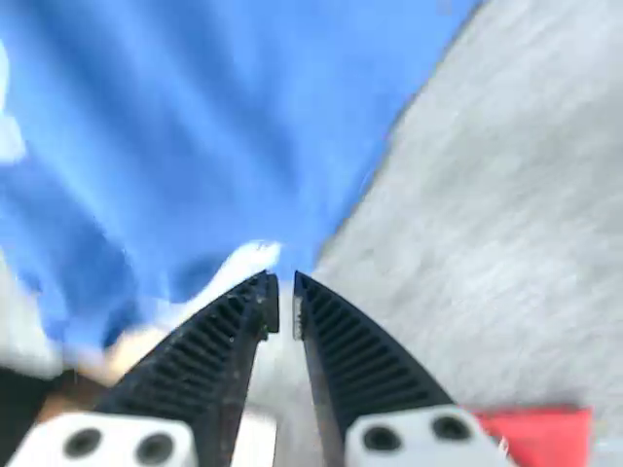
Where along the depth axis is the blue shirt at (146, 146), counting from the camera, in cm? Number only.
18
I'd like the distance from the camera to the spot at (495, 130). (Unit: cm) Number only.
16
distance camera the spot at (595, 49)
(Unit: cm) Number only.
14
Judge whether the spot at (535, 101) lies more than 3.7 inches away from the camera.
yes
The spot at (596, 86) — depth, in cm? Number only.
15
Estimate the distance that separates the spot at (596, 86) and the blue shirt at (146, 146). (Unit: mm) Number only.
164
